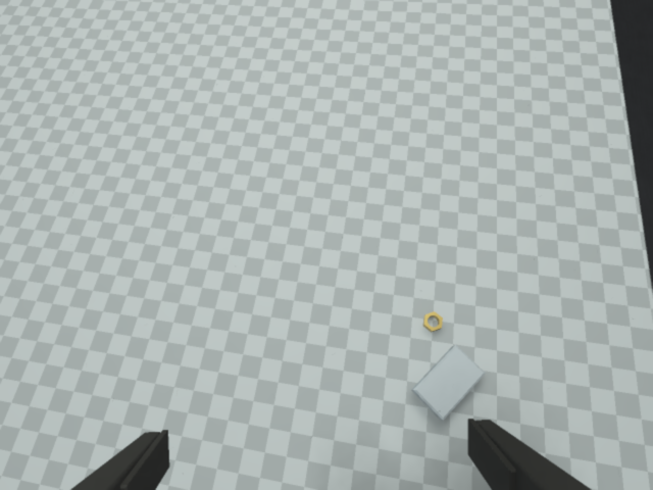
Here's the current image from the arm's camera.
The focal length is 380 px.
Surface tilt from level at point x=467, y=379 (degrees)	0
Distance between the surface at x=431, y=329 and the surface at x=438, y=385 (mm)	40
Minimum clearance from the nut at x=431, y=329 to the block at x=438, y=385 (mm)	15
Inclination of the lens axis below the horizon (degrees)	68
